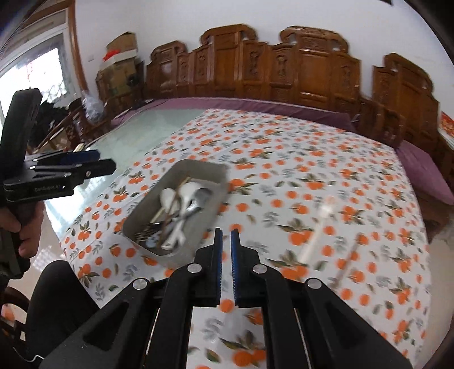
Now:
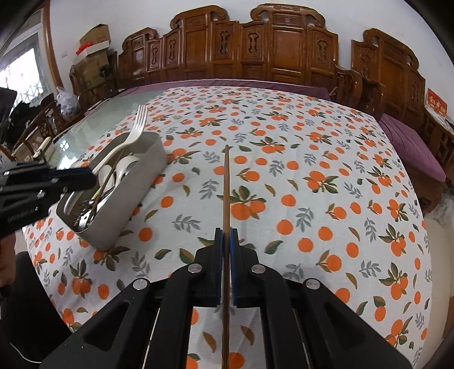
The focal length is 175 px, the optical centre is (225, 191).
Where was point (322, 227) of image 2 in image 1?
[352, 251]
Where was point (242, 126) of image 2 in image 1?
[288, 161]
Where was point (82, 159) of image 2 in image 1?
[128, 175]
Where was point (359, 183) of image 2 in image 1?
[379, 215]
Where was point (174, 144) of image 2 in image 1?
[230, 173]
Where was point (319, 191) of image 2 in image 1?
[350, 223]
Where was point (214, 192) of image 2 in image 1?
[274, 222]
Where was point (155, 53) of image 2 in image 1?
[184, 67]
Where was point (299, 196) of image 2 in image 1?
[337, 227]
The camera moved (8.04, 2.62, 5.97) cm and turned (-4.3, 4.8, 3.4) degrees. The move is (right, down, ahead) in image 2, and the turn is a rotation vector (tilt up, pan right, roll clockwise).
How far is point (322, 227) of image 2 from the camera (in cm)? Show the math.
Match in image 1: (352, 251)
Lens distortion: too large to triangulate
Depth by eye: about 19.6 cm
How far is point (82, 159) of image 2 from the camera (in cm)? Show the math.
Match in image 1: (128, 175)
Lens distortion: too large to triangulate
Depth by eye: about 36.3 cm
